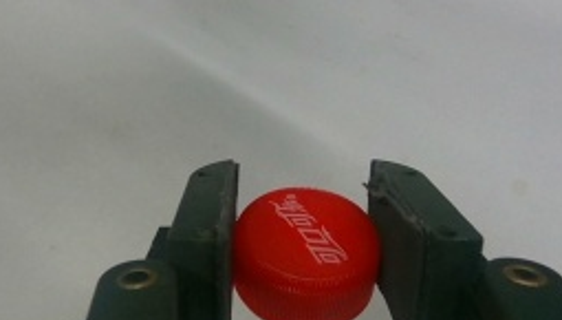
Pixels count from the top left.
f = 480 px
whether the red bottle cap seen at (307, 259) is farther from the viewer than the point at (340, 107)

nope

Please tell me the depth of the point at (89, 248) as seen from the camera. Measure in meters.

around 0.195 m

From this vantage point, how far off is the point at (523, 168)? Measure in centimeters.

around 20.6 cm

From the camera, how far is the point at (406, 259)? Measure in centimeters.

around 8.1 cm

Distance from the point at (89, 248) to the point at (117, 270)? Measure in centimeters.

around 13.8 cm

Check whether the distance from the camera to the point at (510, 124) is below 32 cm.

yep

